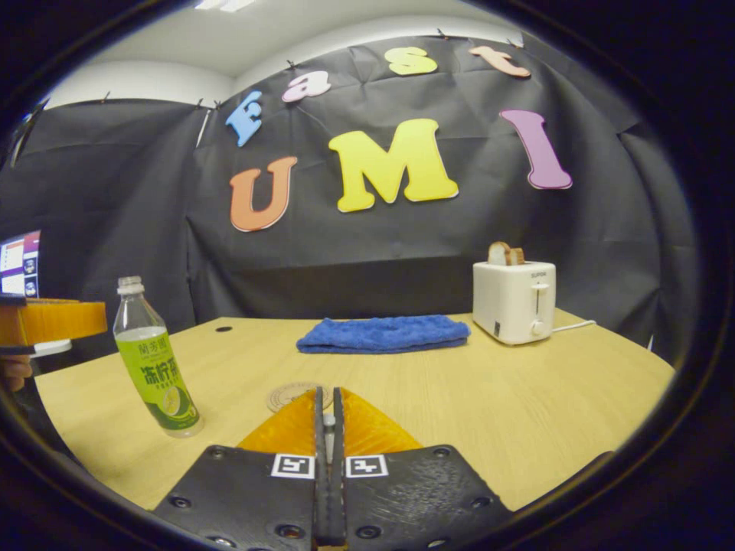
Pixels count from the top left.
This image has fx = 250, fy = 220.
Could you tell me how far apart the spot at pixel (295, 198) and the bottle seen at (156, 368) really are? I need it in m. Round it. 0.78 m
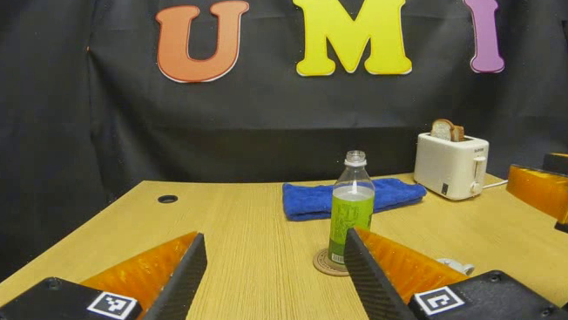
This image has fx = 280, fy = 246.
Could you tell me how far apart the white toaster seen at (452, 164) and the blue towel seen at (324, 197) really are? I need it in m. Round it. 0.31 m
